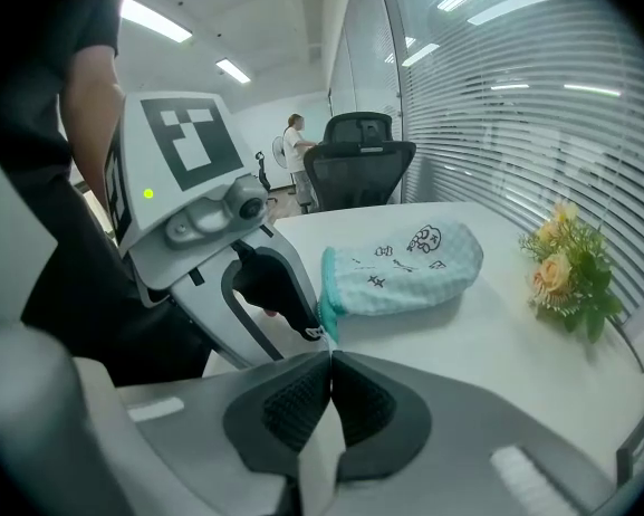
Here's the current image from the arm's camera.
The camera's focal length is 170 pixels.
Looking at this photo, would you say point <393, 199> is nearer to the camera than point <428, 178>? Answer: no
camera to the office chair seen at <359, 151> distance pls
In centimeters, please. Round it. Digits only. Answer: 62
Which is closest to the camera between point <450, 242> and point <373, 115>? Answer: point <450, 242>
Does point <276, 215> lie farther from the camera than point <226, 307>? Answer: yes
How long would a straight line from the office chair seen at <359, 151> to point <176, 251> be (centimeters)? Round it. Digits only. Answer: 73
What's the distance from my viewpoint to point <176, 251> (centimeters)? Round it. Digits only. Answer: 10
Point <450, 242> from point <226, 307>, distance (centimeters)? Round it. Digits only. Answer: 22
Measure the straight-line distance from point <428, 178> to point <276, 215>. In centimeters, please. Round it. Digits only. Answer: 285
